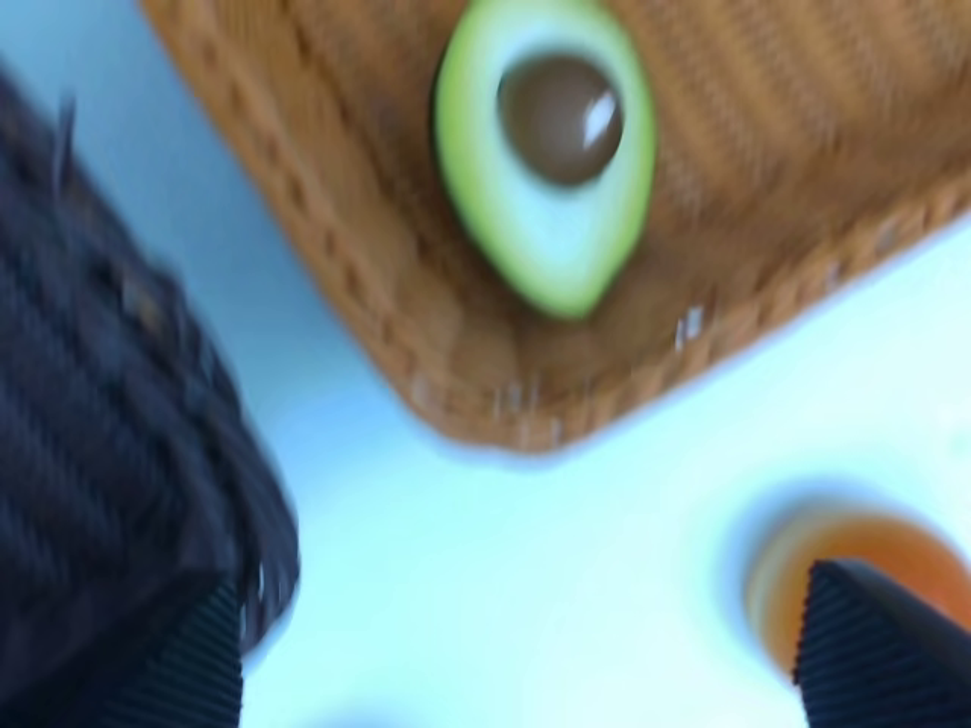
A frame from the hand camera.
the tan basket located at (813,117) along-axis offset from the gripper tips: 176 millimetres
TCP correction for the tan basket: right: 91 millimetres, then up: 37 millimetres
